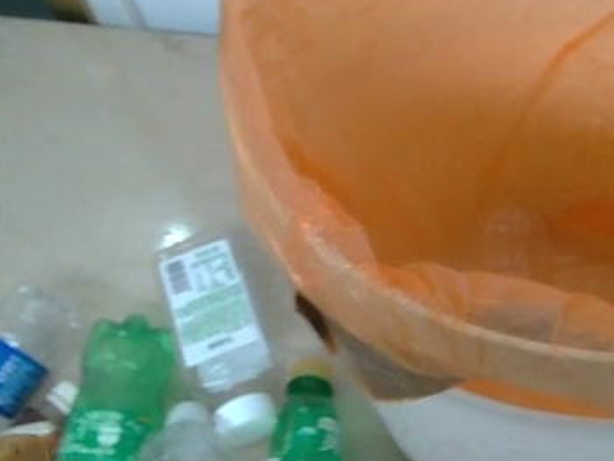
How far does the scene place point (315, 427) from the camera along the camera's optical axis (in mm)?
407

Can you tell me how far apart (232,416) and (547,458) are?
0.238m

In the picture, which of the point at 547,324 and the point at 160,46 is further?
the point at 160,46

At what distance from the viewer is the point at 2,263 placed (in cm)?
61.2

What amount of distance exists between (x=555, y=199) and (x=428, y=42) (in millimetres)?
168

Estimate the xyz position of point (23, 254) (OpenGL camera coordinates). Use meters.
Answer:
(-0.239, -0.021, -0.613)

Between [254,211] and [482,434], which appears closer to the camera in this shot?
[254,211]

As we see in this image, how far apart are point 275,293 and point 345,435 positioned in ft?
0.424

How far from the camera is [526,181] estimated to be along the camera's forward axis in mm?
468

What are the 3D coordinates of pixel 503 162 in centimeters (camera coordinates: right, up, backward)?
(13.4, 4.6, -45.5)

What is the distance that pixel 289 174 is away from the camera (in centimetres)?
20.1

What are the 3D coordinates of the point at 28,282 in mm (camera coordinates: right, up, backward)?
(-227, -43, -594)

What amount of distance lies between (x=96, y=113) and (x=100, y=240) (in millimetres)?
158

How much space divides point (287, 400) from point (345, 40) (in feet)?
0.775

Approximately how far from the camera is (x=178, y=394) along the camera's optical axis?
49.5cm

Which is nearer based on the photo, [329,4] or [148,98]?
[329,4]

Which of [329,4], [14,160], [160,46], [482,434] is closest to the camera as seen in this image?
[482,434]

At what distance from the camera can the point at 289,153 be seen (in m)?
0.205

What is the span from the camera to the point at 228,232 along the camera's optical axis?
58.3 cm

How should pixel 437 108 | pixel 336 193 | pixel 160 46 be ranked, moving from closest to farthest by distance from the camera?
pixel 336 193, pixel 437 108, pixel 160 46

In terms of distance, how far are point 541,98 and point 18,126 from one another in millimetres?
523

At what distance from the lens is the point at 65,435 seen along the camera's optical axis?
44.3 cm

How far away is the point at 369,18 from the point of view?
1.127 feet
